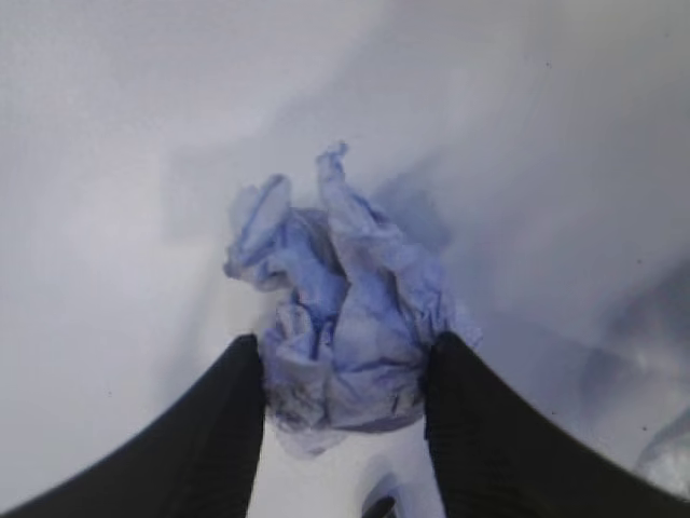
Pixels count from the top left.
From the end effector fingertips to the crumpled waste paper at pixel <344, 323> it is 1.3 cm.
